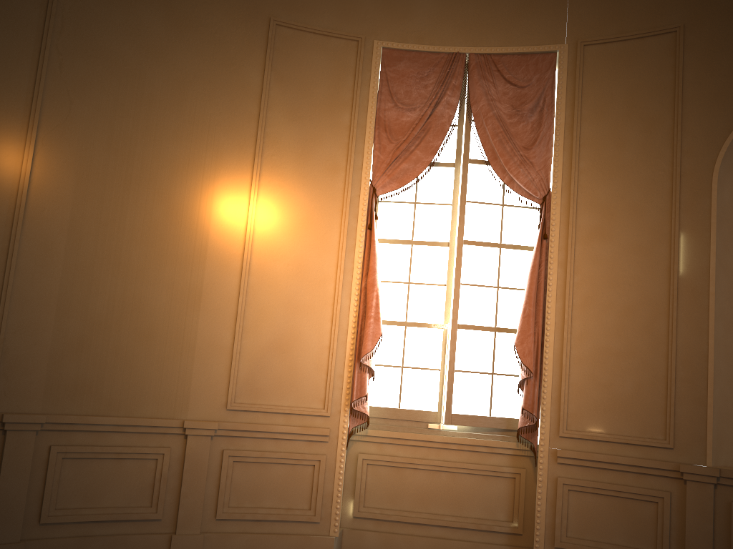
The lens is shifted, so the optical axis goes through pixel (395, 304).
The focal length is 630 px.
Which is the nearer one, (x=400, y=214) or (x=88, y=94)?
(x=88, y=94)

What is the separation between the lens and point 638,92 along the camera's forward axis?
4.36 m

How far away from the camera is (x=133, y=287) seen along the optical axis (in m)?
4.06

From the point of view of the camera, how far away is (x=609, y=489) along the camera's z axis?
13.2 feet

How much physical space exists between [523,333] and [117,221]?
2.75 metres

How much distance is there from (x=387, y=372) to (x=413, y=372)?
19cm

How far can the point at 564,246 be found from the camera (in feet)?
14.4

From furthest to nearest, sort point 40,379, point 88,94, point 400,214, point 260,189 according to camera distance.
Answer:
point 400,214
point 260,189
point 88,94
point 40,379

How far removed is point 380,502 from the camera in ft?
15.0

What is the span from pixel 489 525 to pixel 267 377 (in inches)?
73.5

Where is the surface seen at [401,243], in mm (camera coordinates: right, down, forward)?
(46, -458, 4806)

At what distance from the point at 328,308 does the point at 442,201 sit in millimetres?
1211

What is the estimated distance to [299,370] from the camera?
4403 mm

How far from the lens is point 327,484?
14.3 feet

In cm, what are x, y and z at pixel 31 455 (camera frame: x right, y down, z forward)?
(-209, 87, 364)

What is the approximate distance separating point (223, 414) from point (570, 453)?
2.30m

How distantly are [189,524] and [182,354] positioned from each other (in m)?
1.08

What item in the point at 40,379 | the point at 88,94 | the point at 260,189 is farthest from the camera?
the point at 260,189

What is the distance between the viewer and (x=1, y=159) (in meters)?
3.64

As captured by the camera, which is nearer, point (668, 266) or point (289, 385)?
point (668, 266)

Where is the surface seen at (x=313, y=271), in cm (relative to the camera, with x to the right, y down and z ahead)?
(-58, -23, 450)

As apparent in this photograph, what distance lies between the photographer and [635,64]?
440 centimetres

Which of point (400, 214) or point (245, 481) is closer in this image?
point (245, 481)
